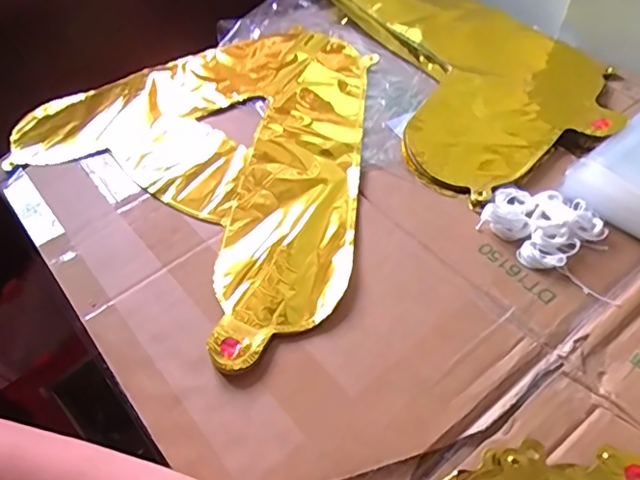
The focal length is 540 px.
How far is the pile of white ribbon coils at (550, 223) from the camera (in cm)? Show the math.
Edges: (476, 228), (607, 228)
True size ≈ 10.4 cm
Size in the image = 607 - 476 = 131 px
Depth = focal length * true size / size in the image = 540 * 10.4 / 131 = 42.9 cm
